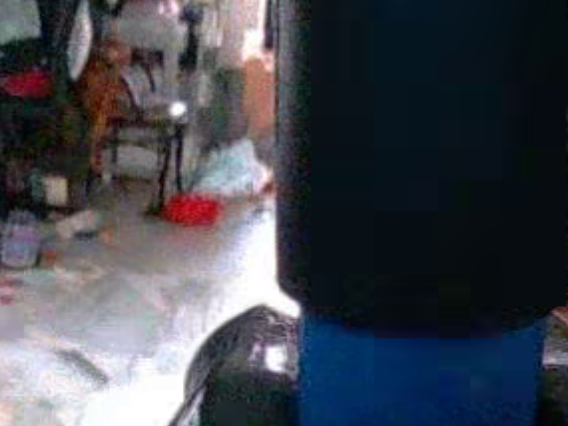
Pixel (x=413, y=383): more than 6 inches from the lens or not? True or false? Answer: false
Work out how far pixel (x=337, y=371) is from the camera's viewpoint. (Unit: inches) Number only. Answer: 2.4
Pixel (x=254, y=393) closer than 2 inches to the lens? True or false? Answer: false
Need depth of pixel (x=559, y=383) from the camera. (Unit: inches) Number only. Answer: 2.8
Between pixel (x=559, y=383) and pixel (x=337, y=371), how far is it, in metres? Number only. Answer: 0.024
